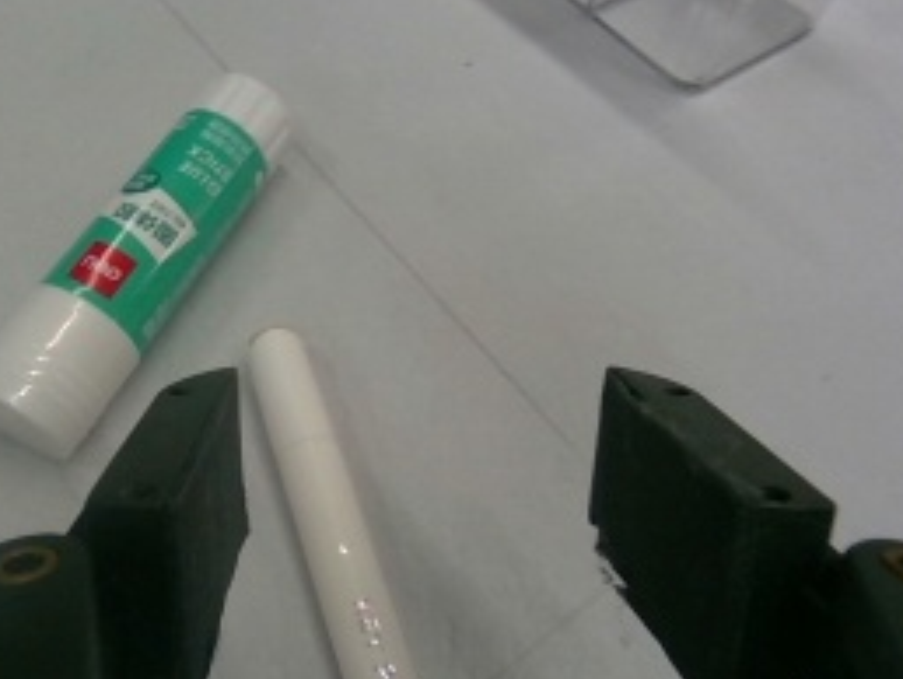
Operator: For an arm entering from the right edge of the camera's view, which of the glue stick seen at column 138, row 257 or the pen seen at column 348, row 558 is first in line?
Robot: The pen.
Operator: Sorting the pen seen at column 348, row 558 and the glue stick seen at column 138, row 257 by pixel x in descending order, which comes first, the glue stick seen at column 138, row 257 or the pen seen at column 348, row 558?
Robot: The pen.
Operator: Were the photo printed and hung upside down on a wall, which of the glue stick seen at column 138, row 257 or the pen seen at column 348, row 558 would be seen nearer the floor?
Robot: The glue stick.
